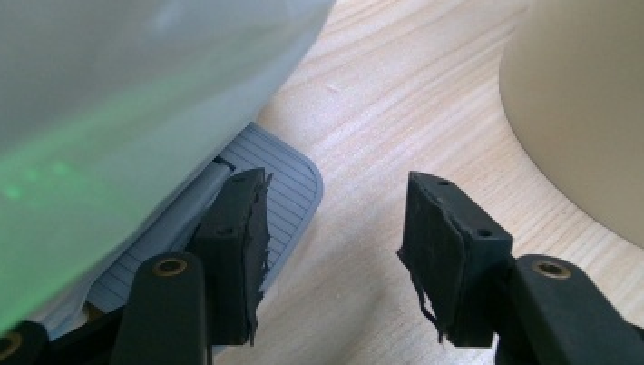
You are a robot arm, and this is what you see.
Is the white-bagged bin at pixel (82, 84) out past 2.3 inches from the camera?

yes

The grey pedal at pixel (283, 162) is how far from the camera (inches)?

5.2 inches

More than 7 inches between the camera and the spot at (26, 39)?

no

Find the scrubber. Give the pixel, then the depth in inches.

not in frame

